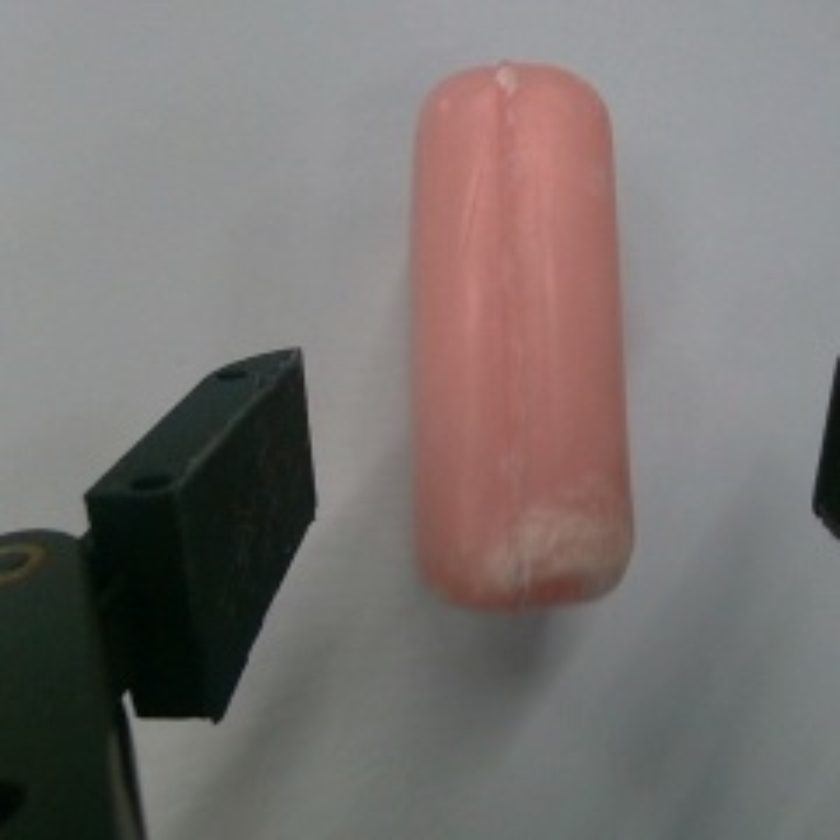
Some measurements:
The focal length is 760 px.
Operator: For my lab report, what is the width of the pink rounded block seen at (519, 386) (m)? Round it.
Robot: 0.03 metres
Operator: Please estimate the real-world length of the pink rounded block seen at (519, 386), taking its longest visible dimension. Give it in m. Round it.
Robot: 0.08 metres
Operator: camera to the pink rounded block seen at (519, 386) distance pls
Give it in m. Round it.
Robot: 0.10 metres
